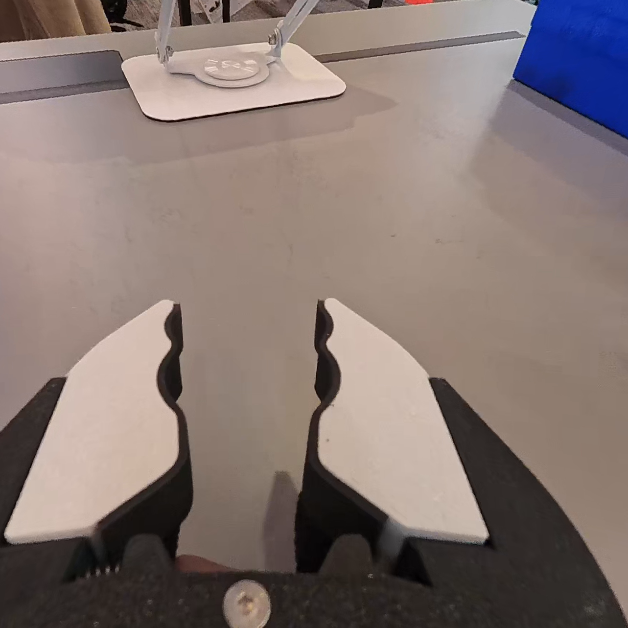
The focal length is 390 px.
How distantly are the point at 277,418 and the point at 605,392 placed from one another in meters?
0.18

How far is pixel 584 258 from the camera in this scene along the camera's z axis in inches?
12.37

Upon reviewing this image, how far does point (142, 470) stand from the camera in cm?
6.5

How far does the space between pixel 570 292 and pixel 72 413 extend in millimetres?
303

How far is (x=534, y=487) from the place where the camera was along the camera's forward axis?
7.3cm

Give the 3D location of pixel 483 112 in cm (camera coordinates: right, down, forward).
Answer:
(17.0, -20.9, 46.0)

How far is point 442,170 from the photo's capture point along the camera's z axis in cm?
37.2

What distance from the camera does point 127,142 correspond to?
0.34m

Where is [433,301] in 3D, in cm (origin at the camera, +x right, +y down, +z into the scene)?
(7.2, -0.6, 26.5)

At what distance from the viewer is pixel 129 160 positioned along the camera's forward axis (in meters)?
0.33

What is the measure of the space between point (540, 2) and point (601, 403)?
447mm

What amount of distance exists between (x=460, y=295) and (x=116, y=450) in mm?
244

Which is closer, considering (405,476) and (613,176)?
(405,476)

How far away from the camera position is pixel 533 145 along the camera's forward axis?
42.0 cm

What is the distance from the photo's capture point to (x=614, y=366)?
25.1 cm

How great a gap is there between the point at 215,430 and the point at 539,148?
40.5 centimetres

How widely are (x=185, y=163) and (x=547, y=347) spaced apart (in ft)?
0.98

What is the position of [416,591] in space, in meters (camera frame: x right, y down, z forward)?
(0.013, 0.036, 0.052)

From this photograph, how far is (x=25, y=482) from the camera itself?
5.9 cm
